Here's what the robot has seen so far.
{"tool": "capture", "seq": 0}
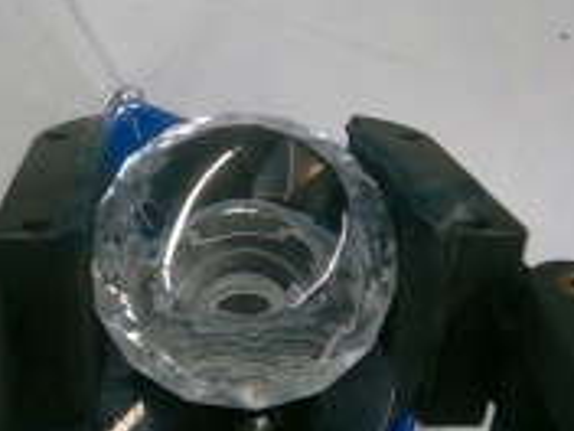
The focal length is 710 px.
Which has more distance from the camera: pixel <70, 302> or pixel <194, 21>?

Pixel <194, 21>.

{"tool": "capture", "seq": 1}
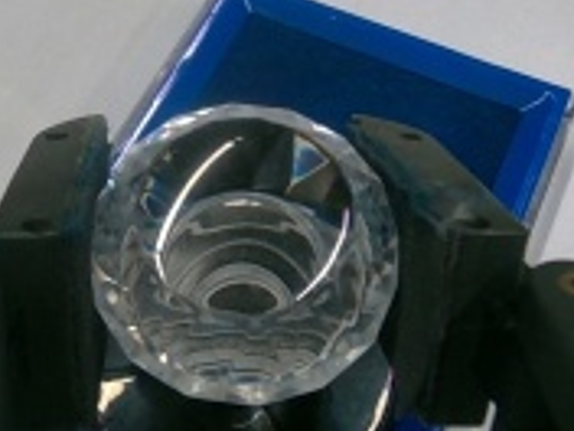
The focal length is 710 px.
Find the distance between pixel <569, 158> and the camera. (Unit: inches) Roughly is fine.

Around 7 inches.

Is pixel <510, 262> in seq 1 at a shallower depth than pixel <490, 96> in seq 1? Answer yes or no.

Yes.

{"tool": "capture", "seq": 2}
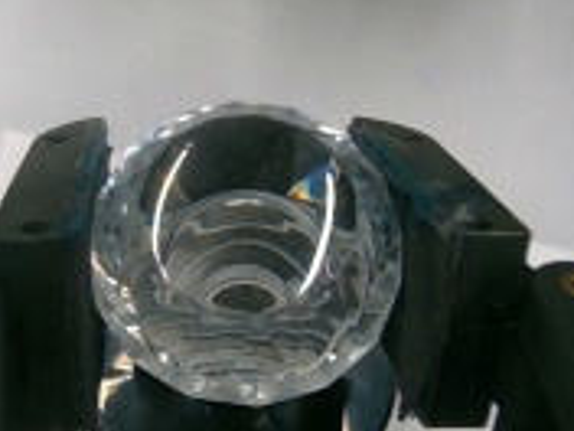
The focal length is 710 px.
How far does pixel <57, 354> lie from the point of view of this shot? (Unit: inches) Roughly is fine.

Around 3 inches.

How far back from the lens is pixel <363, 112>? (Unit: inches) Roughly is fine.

Around 7 inches.

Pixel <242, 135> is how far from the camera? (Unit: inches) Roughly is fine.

Around 4 inches.

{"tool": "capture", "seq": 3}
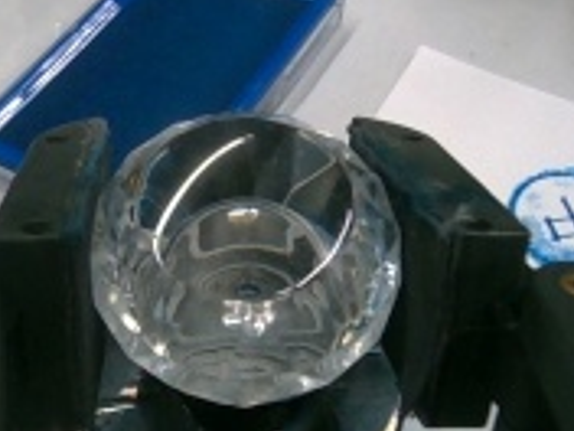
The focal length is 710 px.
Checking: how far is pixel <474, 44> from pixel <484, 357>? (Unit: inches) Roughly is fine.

Around 9 inches.

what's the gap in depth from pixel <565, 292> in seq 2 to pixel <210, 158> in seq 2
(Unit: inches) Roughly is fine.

Around 1 inch.

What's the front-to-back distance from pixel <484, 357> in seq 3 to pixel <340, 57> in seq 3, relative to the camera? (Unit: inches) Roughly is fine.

Around 8 inches.

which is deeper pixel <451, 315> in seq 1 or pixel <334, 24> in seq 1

Pixel <334, 24> in seq 1.

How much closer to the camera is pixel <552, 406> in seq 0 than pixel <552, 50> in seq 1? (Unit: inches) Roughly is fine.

5 inches.

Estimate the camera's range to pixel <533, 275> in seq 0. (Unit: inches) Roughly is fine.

Around 3 inches.

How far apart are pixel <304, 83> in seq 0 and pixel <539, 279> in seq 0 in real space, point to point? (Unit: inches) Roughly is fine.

Around 5 inches.

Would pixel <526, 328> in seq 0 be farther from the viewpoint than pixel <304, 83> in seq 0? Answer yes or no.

No.

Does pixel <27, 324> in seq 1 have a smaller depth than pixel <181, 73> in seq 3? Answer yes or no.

Yes.

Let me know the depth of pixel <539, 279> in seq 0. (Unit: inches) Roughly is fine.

Around 3 inches.

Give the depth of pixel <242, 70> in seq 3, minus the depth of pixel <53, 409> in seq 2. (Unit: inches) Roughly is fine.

7 inches.

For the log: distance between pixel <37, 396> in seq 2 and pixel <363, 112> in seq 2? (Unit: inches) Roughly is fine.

Around 5 inches.

